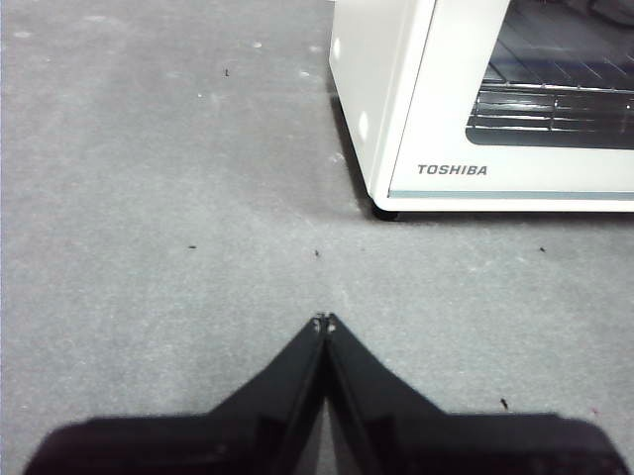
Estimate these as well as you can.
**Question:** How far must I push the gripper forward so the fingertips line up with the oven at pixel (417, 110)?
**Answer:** The oven at pixel (417, 110): 4.8 in.

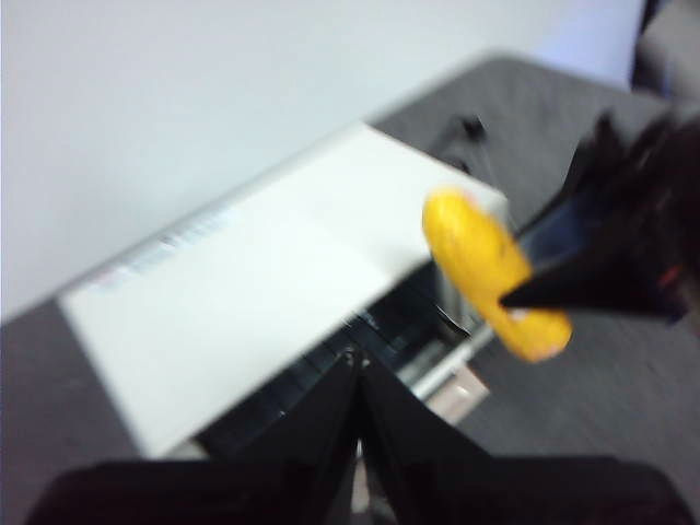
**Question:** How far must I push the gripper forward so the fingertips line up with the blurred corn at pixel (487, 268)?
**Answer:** The blurred corn at pixel (487, 268): 6.4 in.

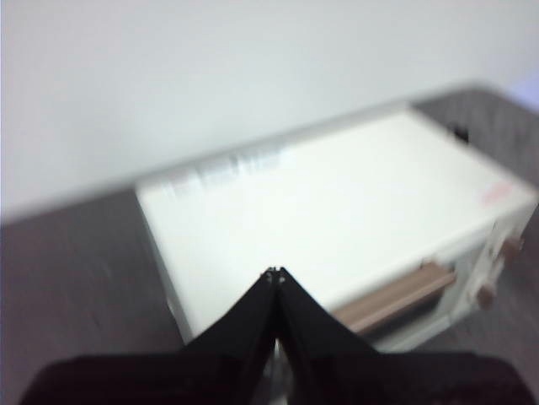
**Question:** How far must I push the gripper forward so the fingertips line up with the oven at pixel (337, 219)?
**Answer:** The oven at pixel (337, 219): 8.8 in.

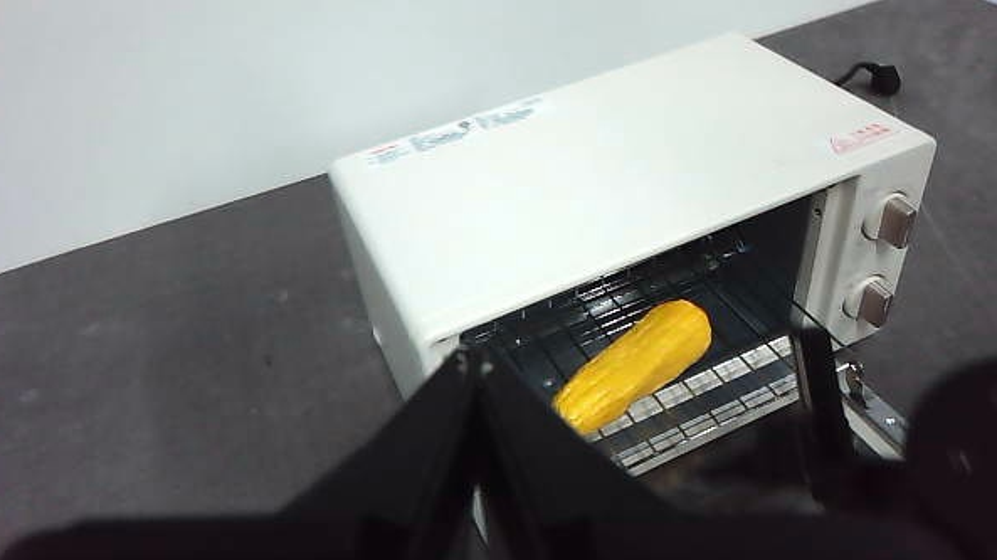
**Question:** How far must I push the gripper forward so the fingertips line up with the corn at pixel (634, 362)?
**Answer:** The corn at pixel (634, 362): 12.4 in.

